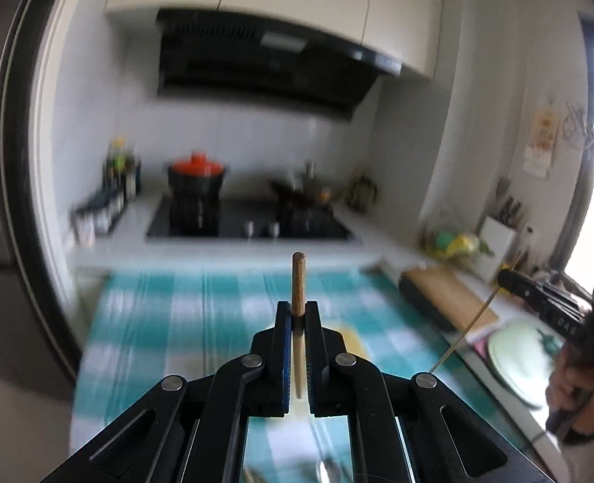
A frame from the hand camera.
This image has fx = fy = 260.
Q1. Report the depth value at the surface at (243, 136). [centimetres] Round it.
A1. 109

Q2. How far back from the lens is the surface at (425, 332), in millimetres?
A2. 637

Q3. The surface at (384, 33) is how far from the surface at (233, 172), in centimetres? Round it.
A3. 90

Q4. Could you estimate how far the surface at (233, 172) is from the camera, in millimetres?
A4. 1151

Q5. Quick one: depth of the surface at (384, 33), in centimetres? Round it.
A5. 69

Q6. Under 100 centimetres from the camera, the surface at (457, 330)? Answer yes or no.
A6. yes

